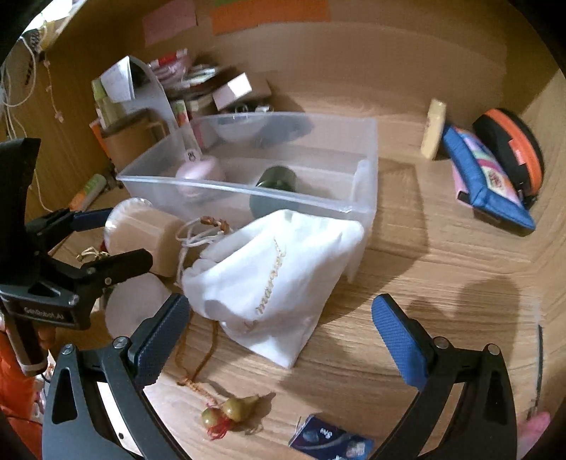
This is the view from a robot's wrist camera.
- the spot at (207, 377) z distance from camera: 12cm
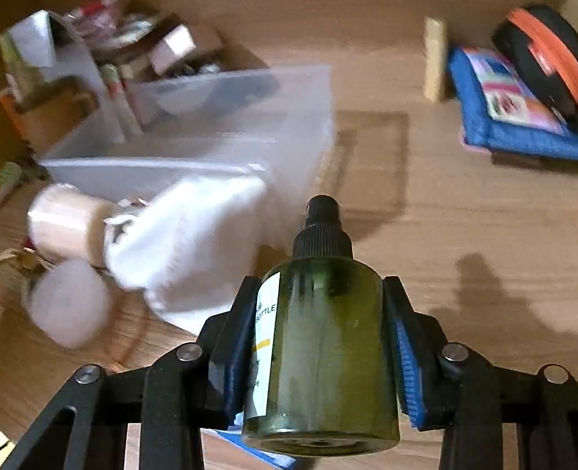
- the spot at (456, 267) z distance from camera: 21cm
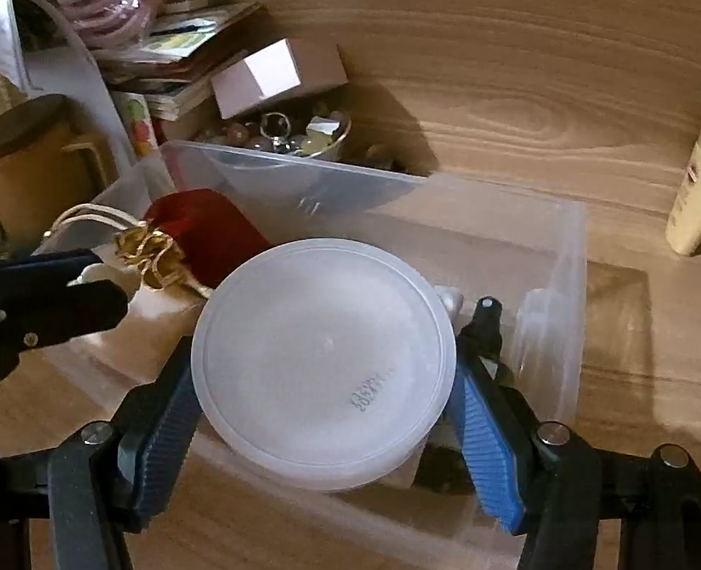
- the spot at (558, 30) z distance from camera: 23cm
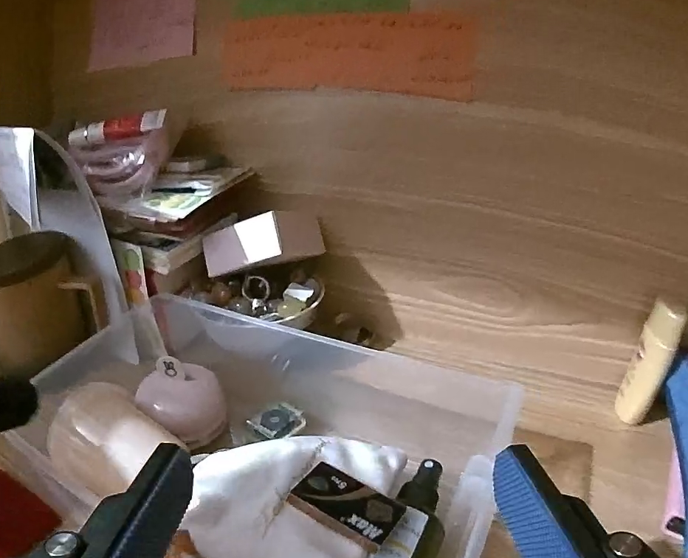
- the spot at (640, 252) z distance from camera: 29cm
